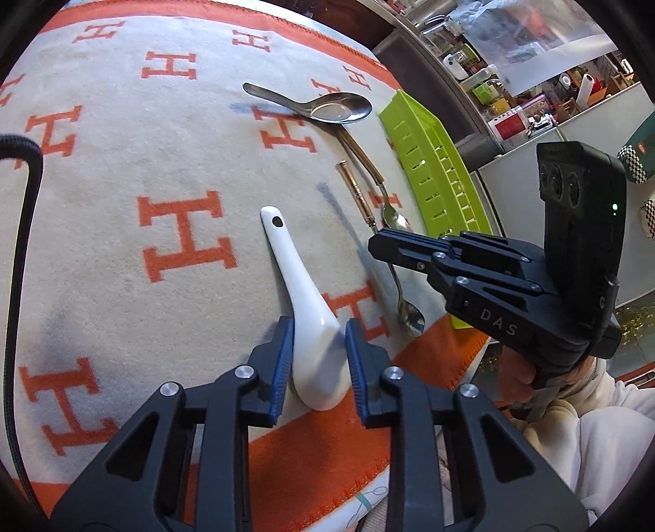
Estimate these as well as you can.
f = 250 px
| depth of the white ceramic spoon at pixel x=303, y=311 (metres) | 0.12 |
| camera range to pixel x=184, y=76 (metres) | 0.13 |
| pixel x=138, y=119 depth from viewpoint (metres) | 0.11 |
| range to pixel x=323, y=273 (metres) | 0.15 |
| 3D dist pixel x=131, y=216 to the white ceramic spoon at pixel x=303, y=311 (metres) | 0.10 |
